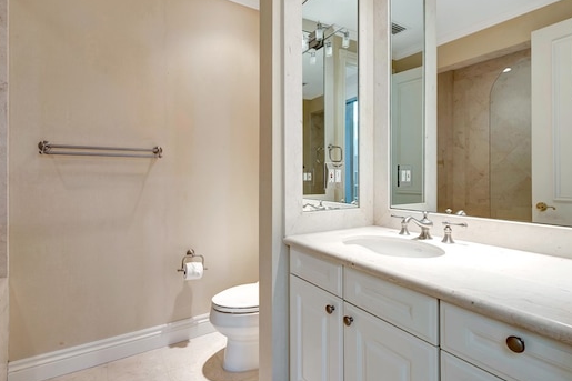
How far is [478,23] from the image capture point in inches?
53.3

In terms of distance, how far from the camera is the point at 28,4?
1.60 m

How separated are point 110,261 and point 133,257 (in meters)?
0.14

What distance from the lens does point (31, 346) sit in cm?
170

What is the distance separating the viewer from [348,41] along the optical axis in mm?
1771

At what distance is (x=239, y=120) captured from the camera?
7.77 ft

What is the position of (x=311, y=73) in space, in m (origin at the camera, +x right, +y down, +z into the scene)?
(0.14, -0.65, 1.64)

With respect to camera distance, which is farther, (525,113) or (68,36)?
(68,36)

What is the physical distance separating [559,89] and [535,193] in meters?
0.40

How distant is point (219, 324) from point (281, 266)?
0.65 meters

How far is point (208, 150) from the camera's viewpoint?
2244 mm

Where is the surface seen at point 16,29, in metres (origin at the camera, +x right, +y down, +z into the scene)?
(-1.49, -0.89, 1.58)

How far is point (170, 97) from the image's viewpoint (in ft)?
6.78

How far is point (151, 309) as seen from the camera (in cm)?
206

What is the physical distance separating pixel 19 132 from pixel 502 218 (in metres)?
2.44

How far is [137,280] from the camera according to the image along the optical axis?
2003 mm

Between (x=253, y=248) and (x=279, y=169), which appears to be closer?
(x=279, y=169)

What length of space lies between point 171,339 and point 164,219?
84cm

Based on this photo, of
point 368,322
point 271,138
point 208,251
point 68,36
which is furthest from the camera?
point 208,251

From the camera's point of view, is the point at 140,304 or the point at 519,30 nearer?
the point at 519,30

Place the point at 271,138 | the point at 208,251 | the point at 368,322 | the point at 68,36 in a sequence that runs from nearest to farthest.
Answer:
the point at 368,322, the point at 271,138, the point at 68,36, the point at 208,251

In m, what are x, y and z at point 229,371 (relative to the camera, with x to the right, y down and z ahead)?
(-0.35, 1.10, 1.88)

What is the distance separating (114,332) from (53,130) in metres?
1.31
